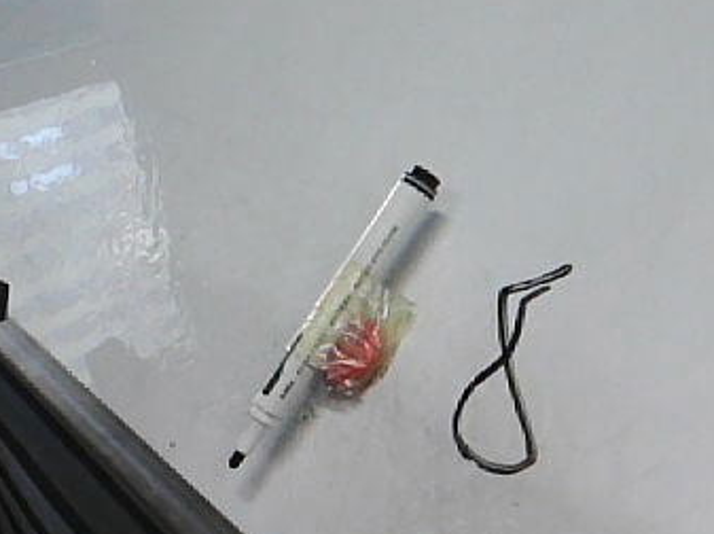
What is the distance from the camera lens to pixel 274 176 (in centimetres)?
51.3

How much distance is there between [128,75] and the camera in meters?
0.665

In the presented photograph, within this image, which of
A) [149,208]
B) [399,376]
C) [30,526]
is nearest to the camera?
[399,376]

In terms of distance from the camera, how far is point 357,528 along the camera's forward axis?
0.374m

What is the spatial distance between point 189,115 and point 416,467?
29.8 centimetres

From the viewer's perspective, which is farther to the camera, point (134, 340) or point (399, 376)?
point (134, 340)

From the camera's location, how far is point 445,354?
38.5cm

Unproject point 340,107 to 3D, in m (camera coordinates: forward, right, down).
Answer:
(0.501, -0.008, -0.076)

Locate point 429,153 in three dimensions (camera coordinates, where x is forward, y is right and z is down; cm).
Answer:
(44.4, 3.1, -4.8)

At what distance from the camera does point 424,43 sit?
1.567 ft

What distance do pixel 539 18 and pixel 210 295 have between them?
199 mm

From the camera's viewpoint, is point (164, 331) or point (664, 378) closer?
point (664, 378)

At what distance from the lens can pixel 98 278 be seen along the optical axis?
584 millimetres

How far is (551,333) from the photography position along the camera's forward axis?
0.357m

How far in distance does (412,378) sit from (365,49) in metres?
0.186

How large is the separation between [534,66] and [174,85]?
0.267 m

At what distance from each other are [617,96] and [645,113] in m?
0.017

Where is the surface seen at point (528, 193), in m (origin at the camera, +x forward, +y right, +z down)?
(0.395, 0.065, -0.028)

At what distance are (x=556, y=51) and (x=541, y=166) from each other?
0.171 ft

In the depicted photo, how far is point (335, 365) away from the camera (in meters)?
0.404

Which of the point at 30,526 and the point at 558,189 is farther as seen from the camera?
the point at 30,526

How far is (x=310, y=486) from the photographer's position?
399 mm

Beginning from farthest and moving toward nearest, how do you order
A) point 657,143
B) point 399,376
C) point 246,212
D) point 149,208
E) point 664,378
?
1. point 149,208
2. point 246,212
3. point 399,376
4. point 657,143
5. point 664,378
